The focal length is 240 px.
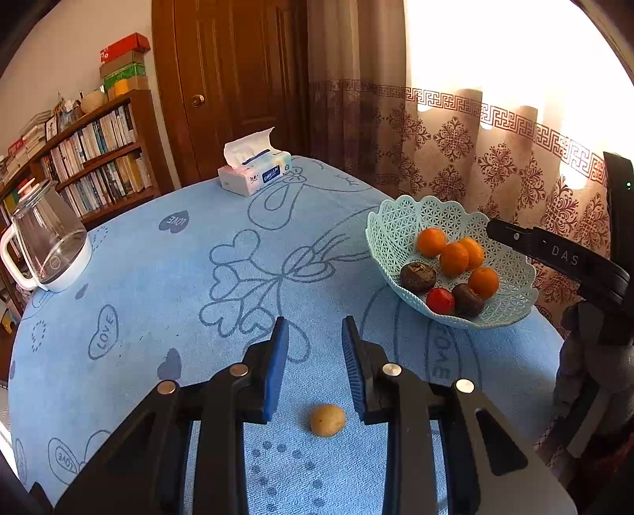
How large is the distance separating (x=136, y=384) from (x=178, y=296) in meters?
0.12

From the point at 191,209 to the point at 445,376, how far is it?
0.47 meters

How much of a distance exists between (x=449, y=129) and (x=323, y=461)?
2.653 ft

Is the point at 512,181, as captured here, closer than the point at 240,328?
No

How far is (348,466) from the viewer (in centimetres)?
13.2

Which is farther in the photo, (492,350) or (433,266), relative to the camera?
(433,266)

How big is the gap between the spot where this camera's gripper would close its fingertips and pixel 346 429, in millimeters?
103

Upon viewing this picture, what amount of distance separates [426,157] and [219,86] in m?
1.08

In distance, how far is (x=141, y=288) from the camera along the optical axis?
10.65 inches

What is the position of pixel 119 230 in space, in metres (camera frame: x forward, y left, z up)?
(0.379, 0.401, 0.063)

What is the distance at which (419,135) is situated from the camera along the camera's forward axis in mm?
615

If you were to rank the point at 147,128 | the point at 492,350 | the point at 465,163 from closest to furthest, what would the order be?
the point at 492,350
the point at 465,163
the point at 147,128

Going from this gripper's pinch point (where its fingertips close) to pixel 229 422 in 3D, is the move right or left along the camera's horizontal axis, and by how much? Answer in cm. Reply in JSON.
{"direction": "left", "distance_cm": 2.3}

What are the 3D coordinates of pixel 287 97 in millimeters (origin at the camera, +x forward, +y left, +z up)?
(1118, 153, 900)

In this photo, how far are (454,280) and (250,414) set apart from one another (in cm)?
27.8

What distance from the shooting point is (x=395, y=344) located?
0.21 meters

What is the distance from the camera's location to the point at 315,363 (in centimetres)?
20.3

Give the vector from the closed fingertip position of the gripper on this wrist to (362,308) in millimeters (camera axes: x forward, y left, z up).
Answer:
(115, -49, -14)

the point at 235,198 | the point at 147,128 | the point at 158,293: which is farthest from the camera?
the point at 147,128

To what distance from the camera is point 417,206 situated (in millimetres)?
314

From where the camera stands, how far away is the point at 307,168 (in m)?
0.51

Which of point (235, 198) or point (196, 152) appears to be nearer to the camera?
point (235, 198)

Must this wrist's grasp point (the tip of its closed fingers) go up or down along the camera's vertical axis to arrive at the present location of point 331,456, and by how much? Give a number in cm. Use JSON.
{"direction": "down", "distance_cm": 11.2}

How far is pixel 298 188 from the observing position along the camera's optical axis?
440mm

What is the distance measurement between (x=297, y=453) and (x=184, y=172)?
57.21 inches

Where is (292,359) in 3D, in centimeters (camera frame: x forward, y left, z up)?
(20.7, 2.0, -8.9)

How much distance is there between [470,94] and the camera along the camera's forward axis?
46.8cm
